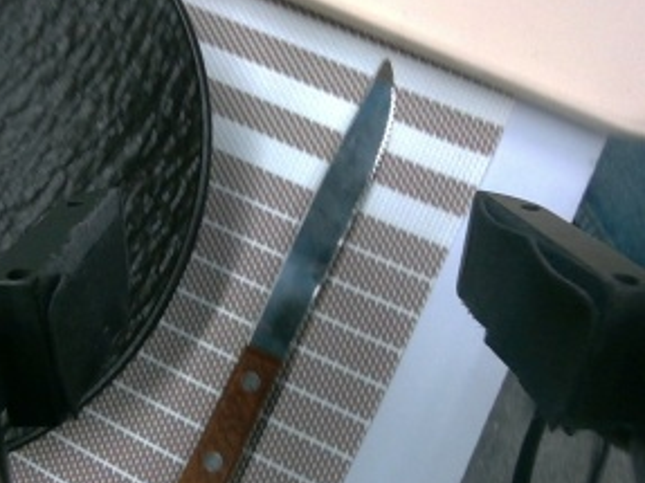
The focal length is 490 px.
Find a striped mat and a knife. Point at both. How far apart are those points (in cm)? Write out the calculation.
Striped mat: pixel (414, 149), depth ≈ 16.7 cm
Knife: pixel (295, 297), depth ≈ 16.1 cm
Gap across the image ≈ 6.5 cm
Depth gap = 16.7 - 16.1 = 0.6 cm
Straight-line distance = √(gap across the image² + depth gap²) = √(6.5² + 0.6²) = 6.5 cm
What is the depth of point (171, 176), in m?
0.15
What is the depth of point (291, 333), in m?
0.16
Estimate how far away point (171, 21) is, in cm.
15.6
